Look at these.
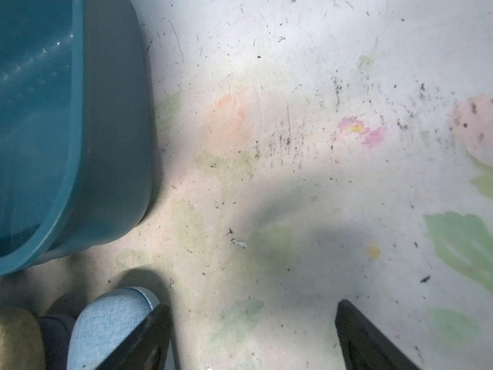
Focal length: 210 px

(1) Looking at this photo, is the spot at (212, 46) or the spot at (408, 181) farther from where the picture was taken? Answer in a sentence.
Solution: Of the spot at (212, 46) and the spot at (408, 181), the one with the larger depth is the spot at (212, 46).
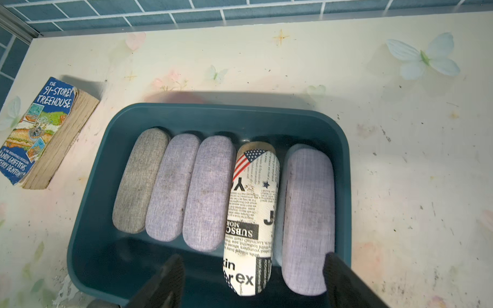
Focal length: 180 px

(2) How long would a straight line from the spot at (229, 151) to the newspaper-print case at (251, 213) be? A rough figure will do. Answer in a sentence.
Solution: The spot at (229, 151) and the newspaper-print case at (251, 213) sit about 0.10 m from each other.
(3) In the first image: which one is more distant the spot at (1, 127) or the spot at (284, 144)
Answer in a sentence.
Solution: Of the pair the spot at (1, 127) and the spot at (284, 144), the one farther out is the spot at (1, 127).
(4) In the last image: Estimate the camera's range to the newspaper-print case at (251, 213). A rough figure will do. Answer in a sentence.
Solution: The distance between the lens and the newspaper-print case at (251, 213) is 0.22 m.
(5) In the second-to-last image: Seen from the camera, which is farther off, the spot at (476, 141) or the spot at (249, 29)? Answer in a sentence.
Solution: From the camera's viewpoint, the farther of the spot at (476, 141) and the spot at (249, 29) is the spot at (249, 29).
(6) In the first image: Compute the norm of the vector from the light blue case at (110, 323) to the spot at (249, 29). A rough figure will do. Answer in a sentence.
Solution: The distance separating the light blue case at (110, 323) and the spot at (249, 29) is roughly 0.22 m.
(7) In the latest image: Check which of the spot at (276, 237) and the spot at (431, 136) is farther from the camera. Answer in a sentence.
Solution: In terms of distance to the camera, between the spot at (276, 237) and the spot at (431, 136) the larger belongs to the spot at (431, 136).
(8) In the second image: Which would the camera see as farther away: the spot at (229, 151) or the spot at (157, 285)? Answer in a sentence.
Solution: Between the spot at (157, 285) and the spot at (229, 151), the one that lies farther from the camera is the spot at (229, 151).
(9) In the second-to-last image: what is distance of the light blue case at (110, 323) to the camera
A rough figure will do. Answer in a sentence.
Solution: Relative to the camera, the light blue case at (110, 323) sits at a depth of 0.13 m.
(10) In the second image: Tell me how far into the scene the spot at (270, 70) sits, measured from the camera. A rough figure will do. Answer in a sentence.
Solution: The spot at (270, 70) has a depth from the camera of 0.36 m.
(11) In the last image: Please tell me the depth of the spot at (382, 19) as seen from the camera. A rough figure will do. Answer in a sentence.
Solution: The depth of the spot at (382, 19) is 0.36 m.
